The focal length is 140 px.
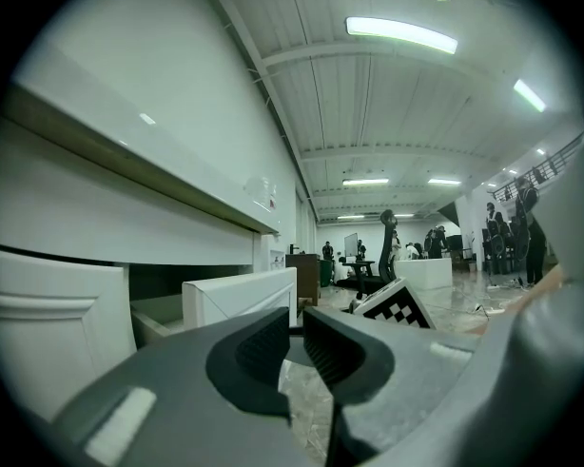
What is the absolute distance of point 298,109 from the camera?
1896mm

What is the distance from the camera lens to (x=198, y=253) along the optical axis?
0.211 meters

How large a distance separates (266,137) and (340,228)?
13.140 ft

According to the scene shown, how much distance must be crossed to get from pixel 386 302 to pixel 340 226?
512.6 centimetres

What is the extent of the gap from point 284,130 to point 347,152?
1.380 metres

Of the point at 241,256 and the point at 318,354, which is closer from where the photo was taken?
the point at 318,354

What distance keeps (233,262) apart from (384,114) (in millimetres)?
3032

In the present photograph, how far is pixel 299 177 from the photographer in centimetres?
355.9

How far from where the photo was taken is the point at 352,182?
11.069 feet

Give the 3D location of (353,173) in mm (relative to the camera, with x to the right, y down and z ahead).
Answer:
(1674, -1651, 3588)

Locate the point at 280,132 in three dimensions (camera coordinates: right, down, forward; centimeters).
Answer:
(-21.7, -180.3, 225.9)

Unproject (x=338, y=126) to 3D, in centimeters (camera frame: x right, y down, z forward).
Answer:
(82.7, -194.0, 219.0)

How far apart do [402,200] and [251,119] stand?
16.990 feet

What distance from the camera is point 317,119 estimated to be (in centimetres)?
206.7

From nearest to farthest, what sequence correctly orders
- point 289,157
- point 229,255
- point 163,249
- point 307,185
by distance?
1. point 163,249
2. point 229,255
3. point 289,157
4. point 307,185

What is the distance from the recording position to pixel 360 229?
4.837 metres

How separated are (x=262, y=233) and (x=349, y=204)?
4682mm

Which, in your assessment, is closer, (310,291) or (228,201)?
(228,201)

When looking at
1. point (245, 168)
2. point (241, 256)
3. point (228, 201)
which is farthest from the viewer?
point (245, 168)

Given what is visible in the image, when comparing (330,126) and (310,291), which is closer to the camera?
(310,291)

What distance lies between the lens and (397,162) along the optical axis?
113.02 inches

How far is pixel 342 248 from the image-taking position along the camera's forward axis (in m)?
4.815

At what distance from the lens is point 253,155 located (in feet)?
4.461
